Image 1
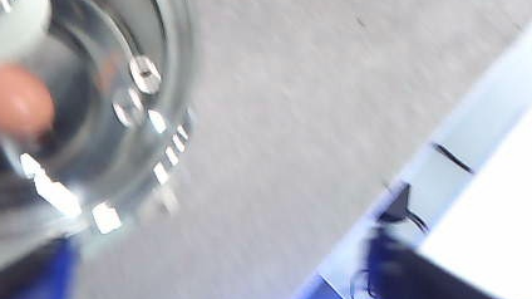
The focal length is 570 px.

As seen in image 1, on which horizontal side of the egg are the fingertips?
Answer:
Right
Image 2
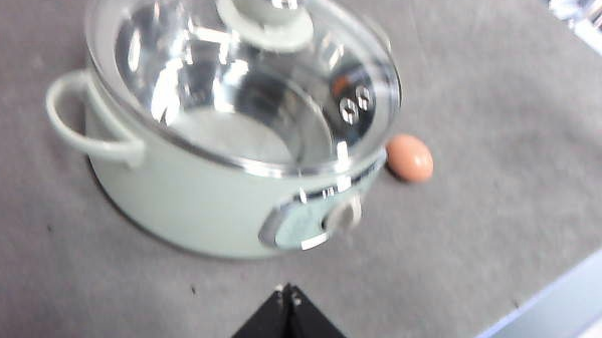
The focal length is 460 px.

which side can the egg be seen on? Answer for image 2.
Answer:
Right
